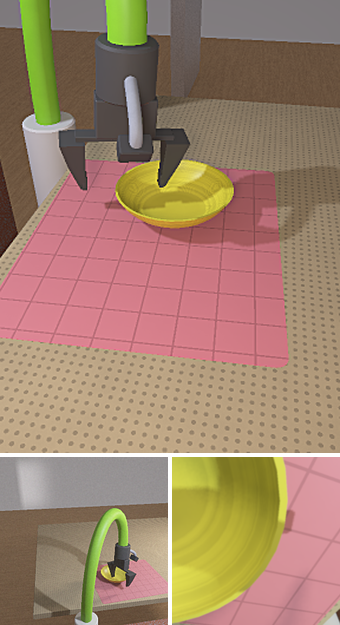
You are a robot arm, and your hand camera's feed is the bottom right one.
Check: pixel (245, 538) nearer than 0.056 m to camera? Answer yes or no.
no
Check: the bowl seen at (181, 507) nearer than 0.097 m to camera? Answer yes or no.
no
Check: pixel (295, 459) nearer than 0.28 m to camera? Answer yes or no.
yes
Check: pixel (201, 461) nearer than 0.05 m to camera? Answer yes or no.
no
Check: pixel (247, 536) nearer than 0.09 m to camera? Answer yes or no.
no
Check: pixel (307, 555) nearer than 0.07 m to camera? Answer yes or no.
no
